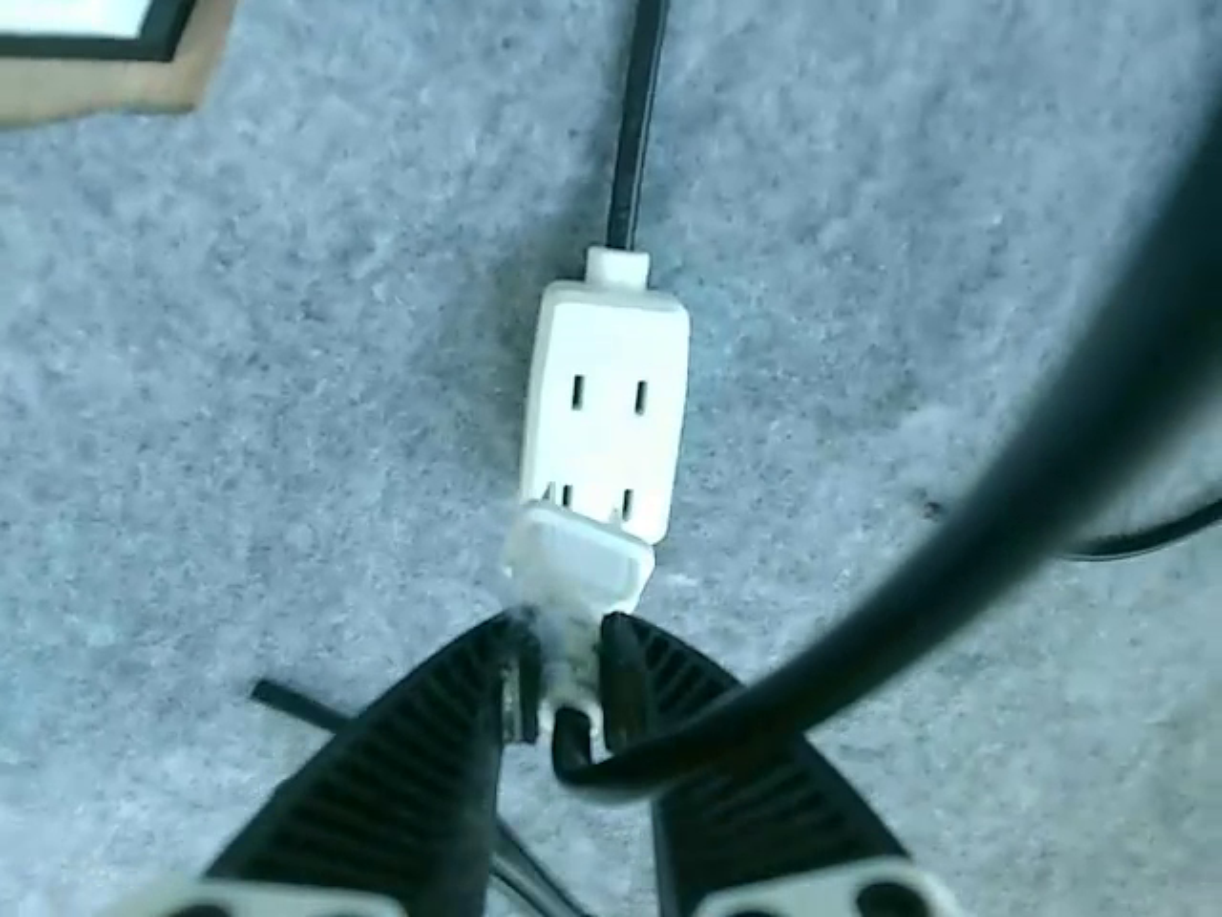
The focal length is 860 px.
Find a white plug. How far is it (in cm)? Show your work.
Location: (608, 367)
Edge pixels: (529, 383), (684, 402)
Apparent size = √((684 − 529)² + (402 − 383)²) = 156 px
Physical size ≈ 3.0 cm
Distance = focal length × physical size ÷ apparent size = 860 × 3.0 ÷ 156 = 16.5 cm
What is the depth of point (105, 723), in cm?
19.6
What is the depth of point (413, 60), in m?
0.152
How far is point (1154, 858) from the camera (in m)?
0.254
